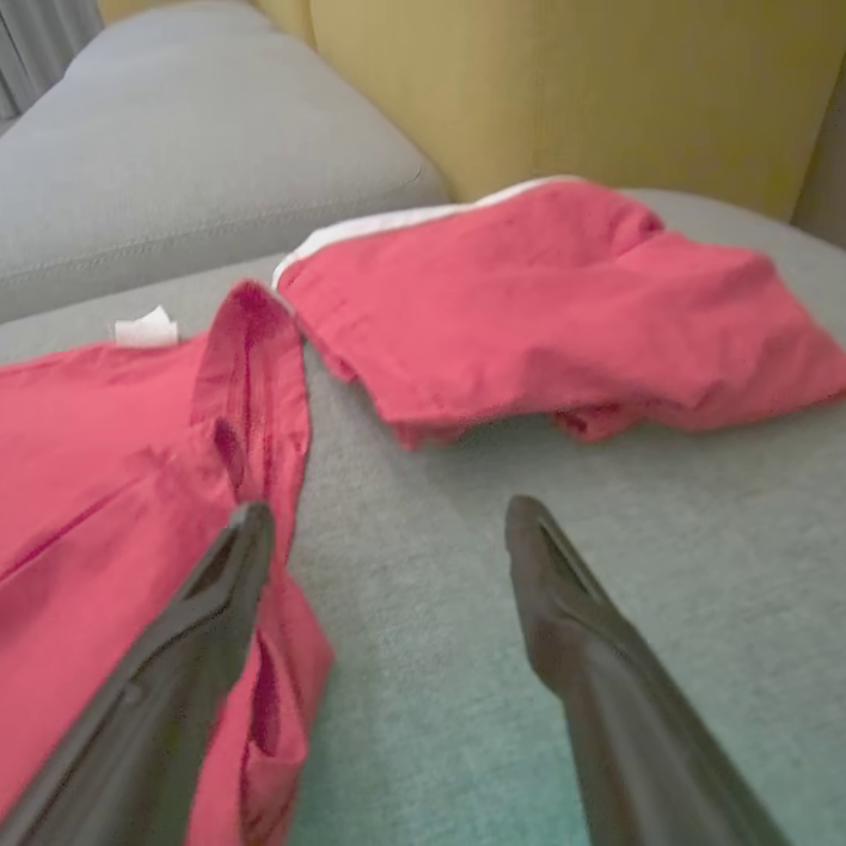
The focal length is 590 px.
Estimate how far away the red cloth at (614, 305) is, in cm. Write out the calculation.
Actual span: about 17.2 cm
Endpoints: (307, 335), (787, 289)
Apparent span = sqrt((787 - 307)^2 + (335 - 289)^2) = 482 px
Distance = focal length * actual span / apparent span = 590 * 17.2 / 482 = 21.1 cm
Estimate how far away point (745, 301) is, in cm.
19.6
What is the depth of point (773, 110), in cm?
47.7
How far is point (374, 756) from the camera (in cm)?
13.5
